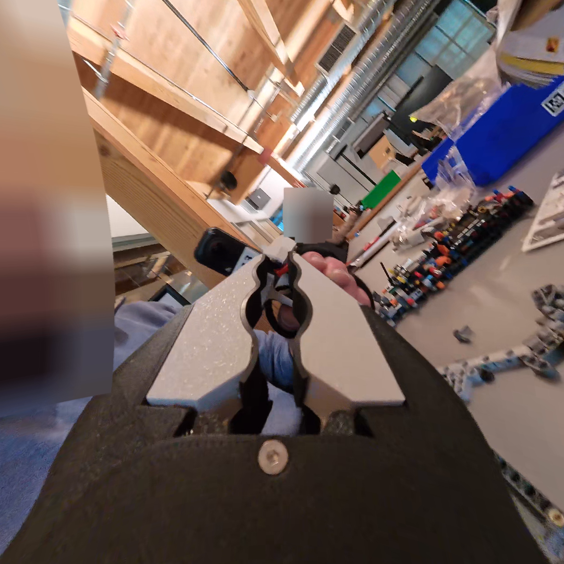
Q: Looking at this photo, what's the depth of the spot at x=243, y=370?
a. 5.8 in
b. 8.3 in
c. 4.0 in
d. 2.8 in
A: d. 2.8 in
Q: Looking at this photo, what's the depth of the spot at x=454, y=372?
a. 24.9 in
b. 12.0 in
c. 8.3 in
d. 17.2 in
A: c. 8.3 in
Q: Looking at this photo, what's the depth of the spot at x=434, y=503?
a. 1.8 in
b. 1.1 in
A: a. 1.8 in
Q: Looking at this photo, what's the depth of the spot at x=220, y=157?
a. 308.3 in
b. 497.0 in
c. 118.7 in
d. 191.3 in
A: d. 191.3 in
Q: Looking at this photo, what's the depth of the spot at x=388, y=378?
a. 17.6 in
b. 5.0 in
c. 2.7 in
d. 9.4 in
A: c. 2.7 in
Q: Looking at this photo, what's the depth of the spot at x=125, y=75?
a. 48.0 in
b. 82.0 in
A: b. 82.0 in
